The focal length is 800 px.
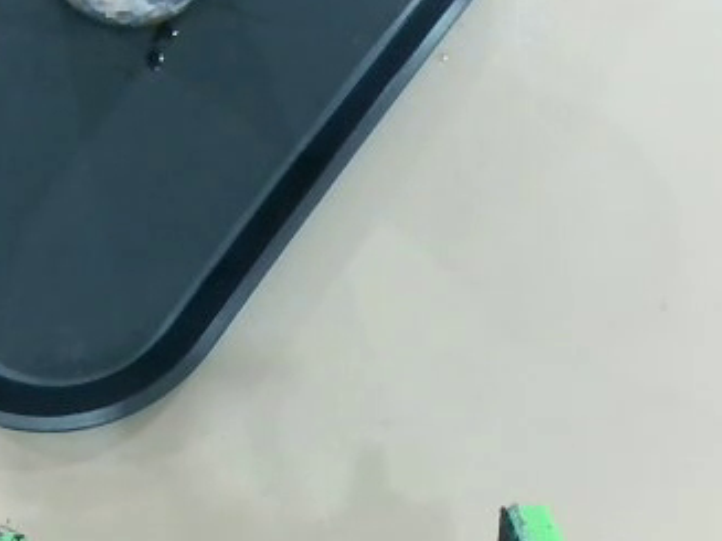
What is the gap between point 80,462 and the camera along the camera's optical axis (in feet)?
0.74

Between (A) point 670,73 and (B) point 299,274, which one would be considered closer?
(B) point 299,274

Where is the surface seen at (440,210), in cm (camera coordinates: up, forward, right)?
(2.1, 27.5, 2.7)

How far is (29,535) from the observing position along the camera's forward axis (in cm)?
21.6

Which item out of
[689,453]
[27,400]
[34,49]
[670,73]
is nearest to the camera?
[27,400]

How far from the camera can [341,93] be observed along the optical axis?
268 millimetres

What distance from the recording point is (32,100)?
0.24 metres

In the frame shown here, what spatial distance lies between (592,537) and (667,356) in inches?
2.92

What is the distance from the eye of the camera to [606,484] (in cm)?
26.9

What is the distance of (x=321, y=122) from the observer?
0.866ft

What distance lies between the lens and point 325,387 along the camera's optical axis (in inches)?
9.86

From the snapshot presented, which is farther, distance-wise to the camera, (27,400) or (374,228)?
(374,228)

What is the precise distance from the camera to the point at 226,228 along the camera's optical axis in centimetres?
24.8

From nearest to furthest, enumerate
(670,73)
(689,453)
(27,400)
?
1. (27,400)
2. (689,453)
3. (670,73)

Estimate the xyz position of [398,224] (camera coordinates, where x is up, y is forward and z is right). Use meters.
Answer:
(0.016, 0.270, 0.013)

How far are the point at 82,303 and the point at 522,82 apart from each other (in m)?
0.18

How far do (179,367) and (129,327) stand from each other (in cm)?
2.2

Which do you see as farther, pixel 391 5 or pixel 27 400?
pixel 391 5

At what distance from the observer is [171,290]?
0.785ft

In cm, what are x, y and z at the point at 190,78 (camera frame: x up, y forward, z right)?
(6.4, 25.5, -5.5)

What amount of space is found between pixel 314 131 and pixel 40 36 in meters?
0.10

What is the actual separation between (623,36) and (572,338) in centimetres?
13.4

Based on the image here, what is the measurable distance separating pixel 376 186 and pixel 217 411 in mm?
92
